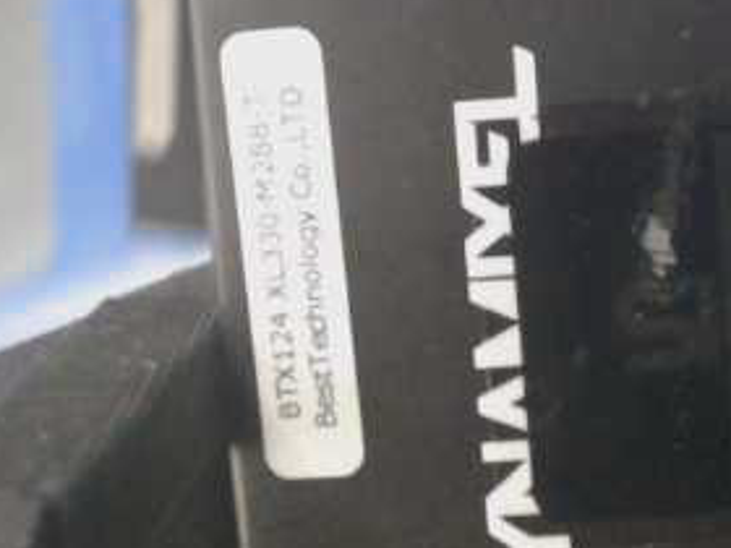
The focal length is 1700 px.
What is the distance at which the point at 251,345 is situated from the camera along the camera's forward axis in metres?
0.13

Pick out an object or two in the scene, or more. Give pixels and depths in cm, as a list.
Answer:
- black box (539, 361): 12.9 cm

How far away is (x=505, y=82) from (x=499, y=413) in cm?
2.6

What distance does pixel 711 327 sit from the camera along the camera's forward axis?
0.417 feet

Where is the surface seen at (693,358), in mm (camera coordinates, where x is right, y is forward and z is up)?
(25, 128, -6)

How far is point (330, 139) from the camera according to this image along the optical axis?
0.13m

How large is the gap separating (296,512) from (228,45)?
0.121 feet

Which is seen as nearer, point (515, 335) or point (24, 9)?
point (515, 335)

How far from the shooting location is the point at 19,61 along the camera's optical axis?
297 millimetres

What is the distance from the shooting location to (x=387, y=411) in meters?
0.13

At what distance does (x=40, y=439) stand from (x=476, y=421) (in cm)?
4.2

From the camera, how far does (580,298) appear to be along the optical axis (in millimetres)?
128

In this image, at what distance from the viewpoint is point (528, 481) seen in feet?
0.43

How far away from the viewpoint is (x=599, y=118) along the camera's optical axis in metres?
0.12

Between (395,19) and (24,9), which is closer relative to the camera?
(395,19)

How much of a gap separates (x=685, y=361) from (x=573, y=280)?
11 mm

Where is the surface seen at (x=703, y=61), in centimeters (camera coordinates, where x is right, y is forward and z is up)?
(2.5, 12.3, 1.6)
